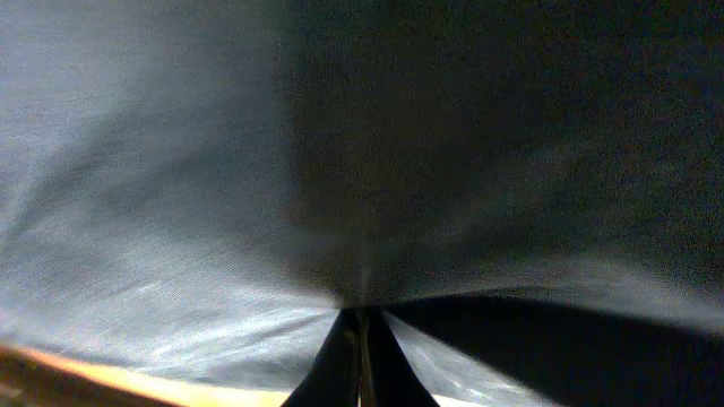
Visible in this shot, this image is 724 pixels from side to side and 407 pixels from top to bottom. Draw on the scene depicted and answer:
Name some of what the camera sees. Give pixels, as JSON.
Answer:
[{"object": "fabric", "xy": [226, 170]}]

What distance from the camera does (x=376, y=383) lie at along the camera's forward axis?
0.202 feet

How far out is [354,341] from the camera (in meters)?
0.079

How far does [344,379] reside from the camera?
6.3 centimetres
